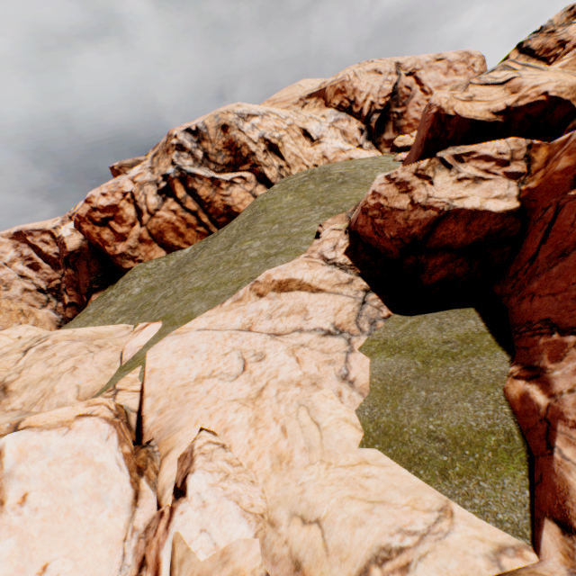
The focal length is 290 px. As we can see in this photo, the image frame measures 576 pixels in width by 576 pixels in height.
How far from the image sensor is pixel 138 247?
36.1 metres

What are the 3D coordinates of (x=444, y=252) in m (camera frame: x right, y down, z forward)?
(5.13, -1.17, 9.45)

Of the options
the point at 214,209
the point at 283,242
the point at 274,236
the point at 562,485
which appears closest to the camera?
the point at 562,485

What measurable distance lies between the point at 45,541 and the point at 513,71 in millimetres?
20927

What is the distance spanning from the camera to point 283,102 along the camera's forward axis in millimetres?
54875

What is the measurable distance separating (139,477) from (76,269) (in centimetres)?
4624

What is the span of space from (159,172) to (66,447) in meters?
37.7

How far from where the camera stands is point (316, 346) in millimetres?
9672

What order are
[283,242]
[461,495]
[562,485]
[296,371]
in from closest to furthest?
[562,485], [461,495], [296,371], [283,242]

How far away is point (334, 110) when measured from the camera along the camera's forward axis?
47750 mm

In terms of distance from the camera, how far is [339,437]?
662cm

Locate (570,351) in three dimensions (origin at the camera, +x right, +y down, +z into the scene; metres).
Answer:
(4.79, 1.08, 4.89)

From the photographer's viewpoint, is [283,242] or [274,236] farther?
[274,236]

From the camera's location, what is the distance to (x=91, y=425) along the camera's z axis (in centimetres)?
577

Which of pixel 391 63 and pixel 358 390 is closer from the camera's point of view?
pixel 358 390

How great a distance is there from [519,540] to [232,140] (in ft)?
132

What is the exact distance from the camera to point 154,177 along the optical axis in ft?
120

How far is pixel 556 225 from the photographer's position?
6.61 metres

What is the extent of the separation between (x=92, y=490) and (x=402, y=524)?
541 centimetres

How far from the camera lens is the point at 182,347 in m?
10.1

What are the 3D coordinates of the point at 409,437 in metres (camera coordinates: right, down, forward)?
(2.54, 3.12, 5.99)

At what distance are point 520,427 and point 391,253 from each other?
710 centimetres
